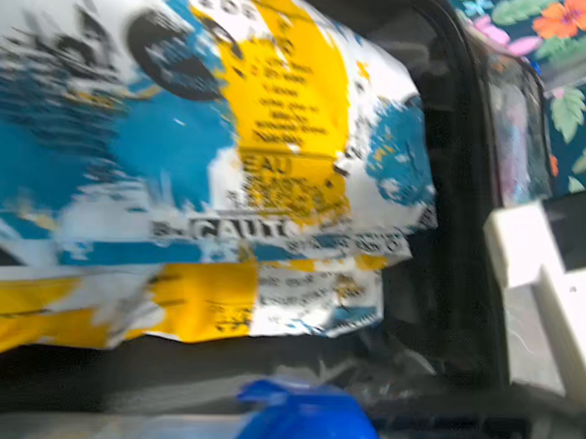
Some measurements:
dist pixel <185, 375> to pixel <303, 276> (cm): 8.2
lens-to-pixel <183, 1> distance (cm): 18.4
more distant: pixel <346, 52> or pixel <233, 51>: pixel <346, 52>
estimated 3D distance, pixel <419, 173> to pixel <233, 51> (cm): 13.0
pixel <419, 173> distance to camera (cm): 26.1
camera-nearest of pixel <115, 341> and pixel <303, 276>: pixel <115, 341>
